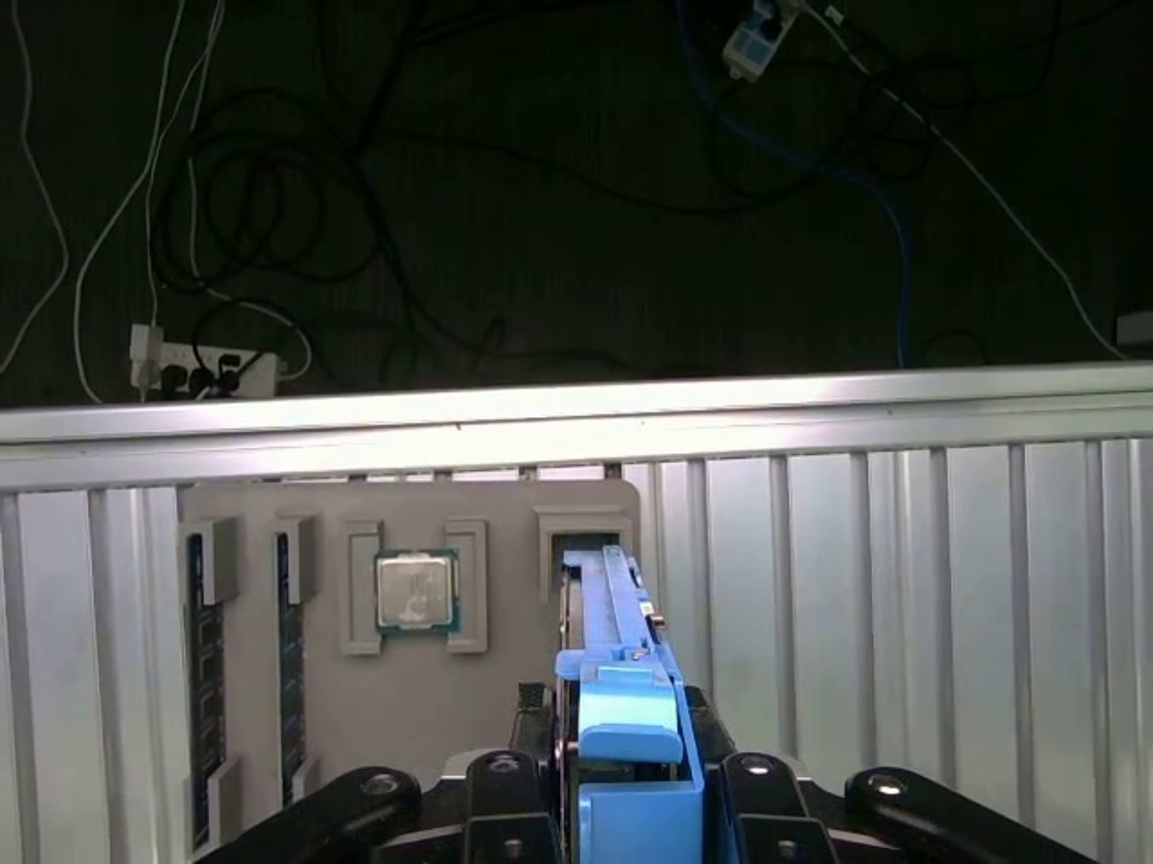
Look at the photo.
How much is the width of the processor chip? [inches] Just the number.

1.4

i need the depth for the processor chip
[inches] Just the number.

12.3

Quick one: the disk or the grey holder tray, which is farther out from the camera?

grey holder tray

